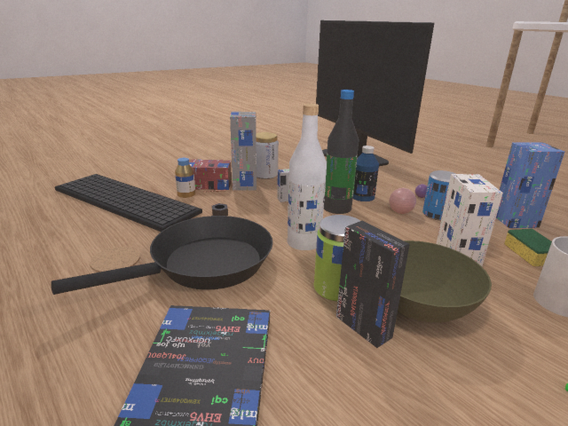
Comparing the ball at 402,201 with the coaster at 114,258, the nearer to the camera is the coaster.
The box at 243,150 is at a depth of 1106mm.
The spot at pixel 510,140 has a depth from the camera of 1723mm.
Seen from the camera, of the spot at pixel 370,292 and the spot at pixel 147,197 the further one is the spot at pixel 147,197.
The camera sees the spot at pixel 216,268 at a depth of 787mm.
